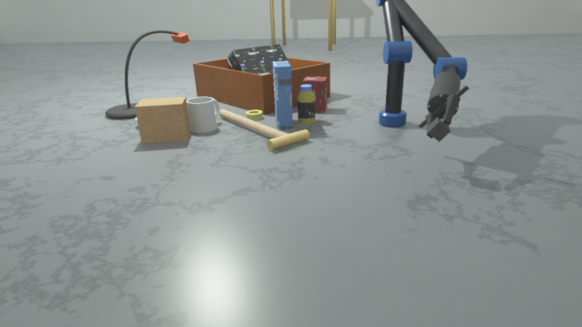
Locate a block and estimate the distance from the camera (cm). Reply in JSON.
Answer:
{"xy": [438, 129], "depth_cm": 72.0}

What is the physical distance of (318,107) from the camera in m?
1.166

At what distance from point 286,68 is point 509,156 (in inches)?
21.70

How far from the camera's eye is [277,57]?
1341mm

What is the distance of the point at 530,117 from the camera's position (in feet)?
3.482

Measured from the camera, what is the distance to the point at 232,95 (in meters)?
1.269

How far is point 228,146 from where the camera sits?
92.7 cm

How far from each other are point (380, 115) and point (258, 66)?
1.538ft

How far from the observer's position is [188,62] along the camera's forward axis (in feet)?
7.423

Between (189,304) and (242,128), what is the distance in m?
0.662

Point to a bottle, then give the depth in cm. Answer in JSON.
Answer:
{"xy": [306, 105], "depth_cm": 105.7}

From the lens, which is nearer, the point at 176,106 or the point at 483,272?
the point at 483,272

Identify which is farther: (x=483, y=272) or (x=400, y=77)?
(x=400, y=77)

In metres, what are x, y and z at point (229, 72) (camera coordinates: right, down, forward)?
(-0.198, -0.295, 1.242)

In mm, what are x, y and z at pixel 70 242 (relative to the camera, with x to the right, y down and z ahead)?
(-329, 118, 573)

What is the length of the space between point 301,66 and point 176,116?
611 mm

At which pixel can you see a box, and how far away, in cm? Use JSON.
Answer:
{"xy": [282, 95], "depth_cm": 100.1}

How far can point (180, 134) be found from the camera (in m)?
0.967

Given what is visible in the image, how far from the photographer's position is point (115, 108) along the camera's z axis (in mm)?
1243

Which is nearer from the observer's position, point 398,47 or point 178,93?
point 398,47

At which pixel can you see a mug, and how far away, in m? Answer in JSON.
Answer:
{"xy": [202, 114], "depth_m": 1.018}
